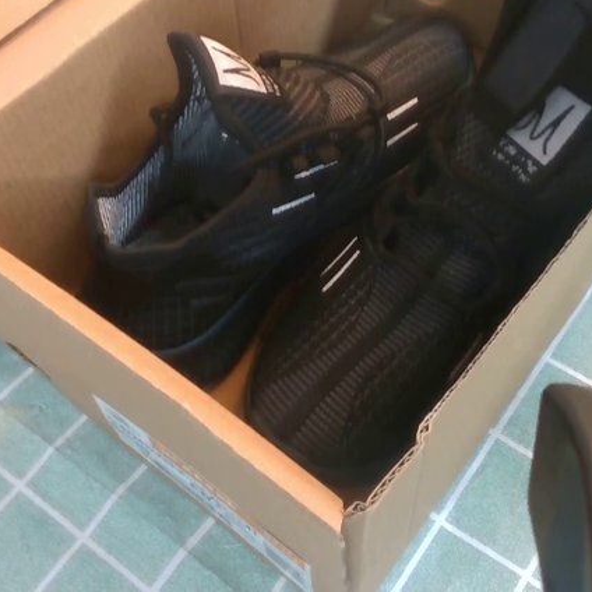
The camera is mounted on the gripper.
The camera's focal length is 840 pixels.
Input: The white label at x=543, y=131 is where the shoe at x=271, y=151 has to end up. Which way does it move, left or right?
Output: right
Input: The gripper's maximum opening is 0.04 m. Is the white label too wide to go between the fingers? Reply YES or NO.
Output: NO.
